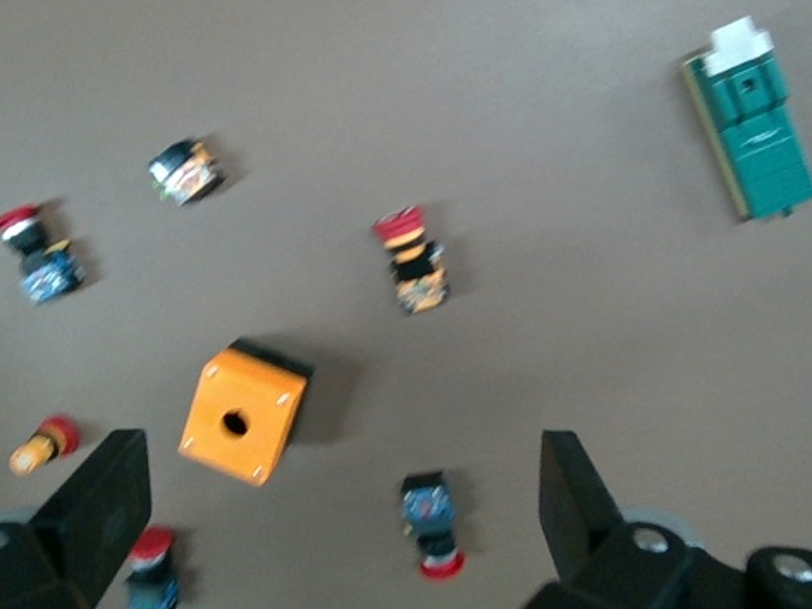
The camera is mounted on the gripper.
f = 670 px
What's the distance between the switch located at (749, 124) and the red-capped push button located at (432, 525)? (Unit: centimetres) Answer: 38.0 cm.
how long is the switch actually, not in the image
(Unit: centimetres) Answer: 13.4 cm.
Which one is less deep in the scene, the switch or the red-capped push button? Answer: The switch.
